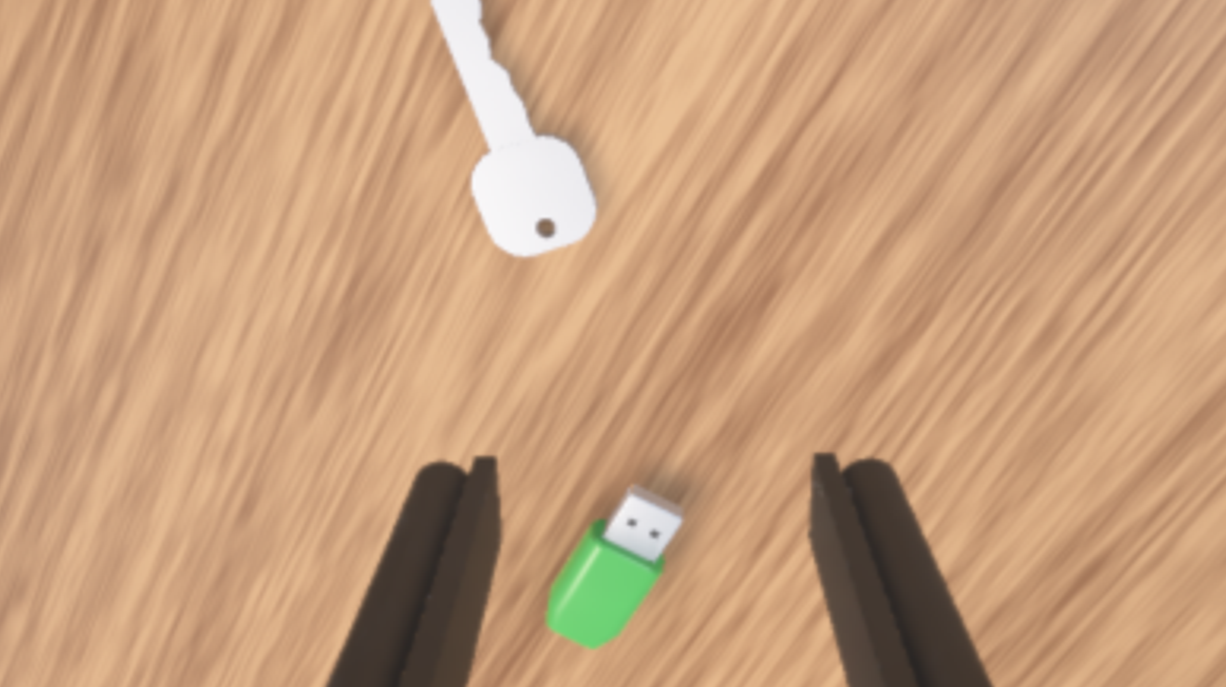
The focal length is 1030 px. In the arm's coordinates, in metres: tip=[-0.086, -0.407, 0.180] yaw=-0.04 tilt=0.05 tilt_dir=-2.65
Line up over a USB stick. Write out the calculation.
USB stick: pixel (613, 568)
Going straight down, the gripper lands at: (675, 197)
Offset right in the picture ≈ -0.012 m
Offset up in the picture ≈ -0.075 m
Picture right, in the arm's axes = (cos(yaw), sin(yaw)) = (cos(-0.04), sin(-0.04)) = (0.999, -0.040)
Picture up, in the arm's axes = (-sin(yaw), cos(yaw)) = (0.040, 0.999)
Move = offset right * picture right + offset up * picture up = -0.012 * (0.999, -0.040) + (-0.075) * (0.040, 0.999) = (-0.015, -0.074) m
New position = tip + move = (-0.086, -0.407) + (-0.015, -0.074) = (-0.101, -0.481) m
Distance to move = sqrt((-0.015)^2 + (-0.074)^2) = 0.076 m
Lined up already (within 0.02 m)? 0.076 >= 0.02, so no
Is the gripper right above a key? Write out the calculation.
Key: pixel (517, 153)
Going straight down, the gripper lands at: (675, 197)
Offset right in the picture ≈ -0.027 m
Offset up in the picture ≈ 0.009 m
Picture right, in the arm's axes = (cos(yaw), sin(yaw)) = (cos(-0.04), sin(-0.04)) = (0.999, -0.040)
Picture up, in the arm's axes = (-sin(yaw), cos(yaw)) = (0.040, 0.999)
Move = offset right * picture right + offset up * picture up = -0.027 * (0.999, -0.040) + 0.009 * (0.040, 0.999) = (-0.027, 0.010) m
New position = tip + move = (-0.086, -0.407) + (-0.027, 0.010) = (-0.113, -0.397) m
Distance to move = sqrt((-0.027)^2 + 0.010^2) = 0.029 m
Lined up (within 0.02 m)? 0.029 >= 0.02, so no
